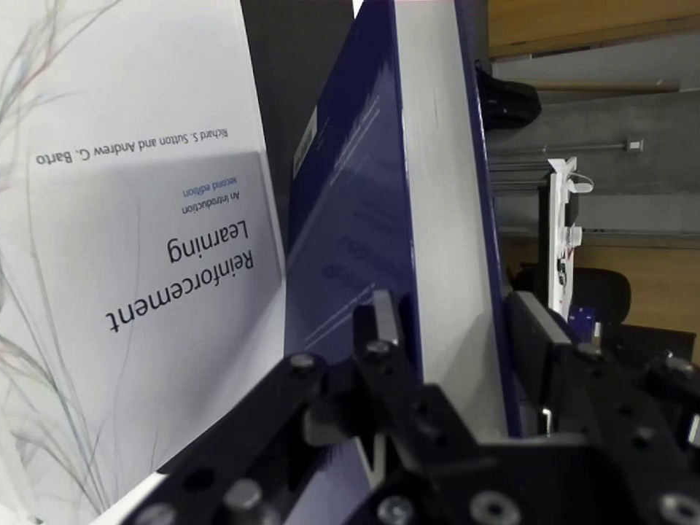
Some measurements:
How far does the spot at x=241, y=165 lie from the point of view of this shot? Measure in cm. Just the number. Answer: 30.1
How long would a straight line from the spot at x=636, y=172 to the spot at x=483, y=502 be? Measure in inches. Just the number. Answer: 138.3
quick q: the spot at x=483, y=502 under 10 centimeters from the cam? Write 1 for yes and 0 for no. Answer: 1
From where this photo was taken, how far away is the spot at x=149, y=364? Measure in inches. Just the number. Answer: 9.9
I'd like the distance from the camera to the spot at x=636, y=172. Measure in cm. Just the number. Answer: 306.0
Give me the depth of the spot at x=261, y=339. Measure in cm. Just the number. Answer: 32.3
